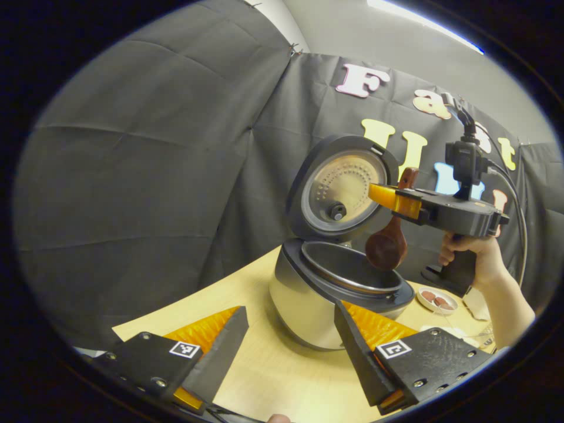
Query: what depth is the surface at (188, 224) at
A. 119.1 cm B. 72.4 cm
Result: B. 72.4 cm
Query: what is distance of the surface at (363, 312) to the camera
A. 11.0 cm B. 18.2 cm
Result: A. 11.0 cm
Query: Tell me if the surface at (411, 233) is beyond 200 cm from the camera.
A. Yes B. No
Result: B. No
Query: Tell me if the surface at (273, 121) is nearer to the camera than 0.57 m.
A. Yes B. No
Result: B. No
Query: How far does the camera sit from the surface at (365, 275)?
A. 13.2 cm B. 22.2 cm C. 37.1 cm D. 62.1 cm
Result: C. 37.1 cm
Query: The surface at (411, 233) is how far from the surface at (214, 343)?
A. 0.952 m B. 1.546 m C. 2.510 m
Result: A. 0.952 m
